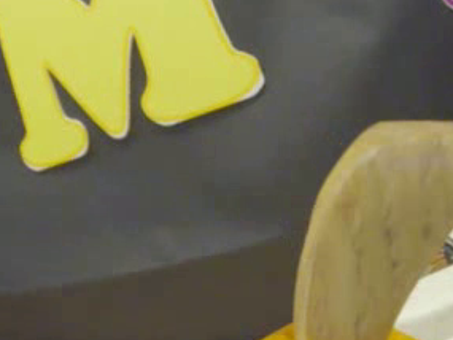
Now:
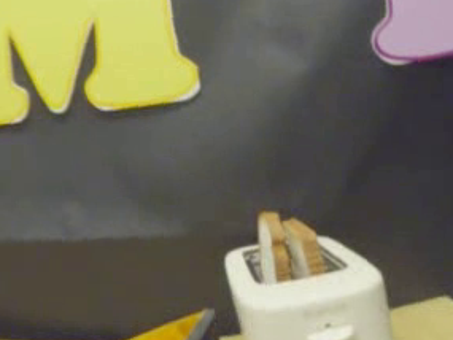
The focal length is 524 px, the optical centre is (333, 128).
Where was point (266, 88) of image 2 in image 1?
[337, 65]
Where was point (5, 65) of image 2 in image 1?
[52, 100]
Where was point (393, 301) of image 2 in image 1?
out of view
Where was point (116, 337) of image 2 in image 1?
out of view
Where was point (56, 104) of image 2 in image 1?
[116, 129]
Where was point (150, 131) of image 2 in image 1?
[223, 136]
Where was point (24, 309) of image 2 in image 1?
[140, 338]
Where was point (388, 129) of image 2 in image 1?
out of view
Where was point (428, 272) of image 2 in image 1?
out of view
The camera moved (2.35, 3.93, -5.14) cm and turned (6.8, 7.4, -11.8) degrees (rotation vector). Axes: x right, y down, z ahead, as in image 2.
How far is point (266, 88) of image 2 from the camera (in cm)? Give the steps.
Same point in image 1: (337, 65)
Lens distortion: too large to triangulate
Depth ≈ 60.6 cm
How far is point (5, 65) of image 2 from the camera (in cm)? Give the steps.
Same point in image 1: (52, 100)
Lens distortion: too large to triangulate
Depth ≈ 59.5 cm
